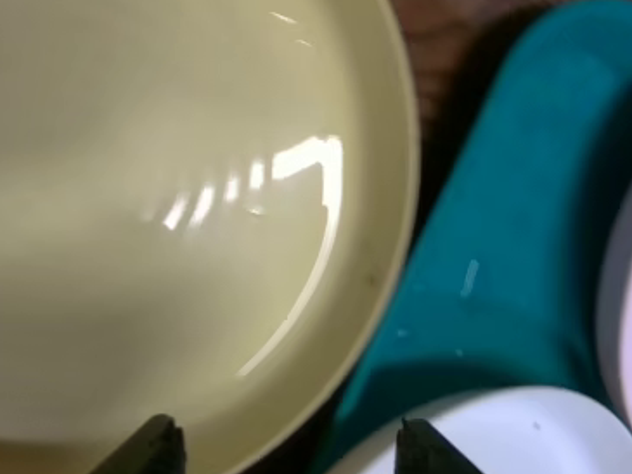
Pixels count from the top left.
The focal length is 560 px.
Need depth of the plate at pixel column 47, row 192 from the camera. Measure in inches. 6 in
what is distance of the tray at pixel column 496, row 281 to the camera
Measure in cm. 20 cm
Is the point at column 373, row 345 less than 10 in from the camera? yes
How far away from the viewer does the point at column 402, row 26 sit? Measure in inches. 7 in
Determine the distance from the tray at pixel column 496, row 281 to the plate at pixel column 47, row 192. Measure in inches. 6 in
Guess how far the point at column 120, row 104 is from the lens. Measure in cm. 15 cm
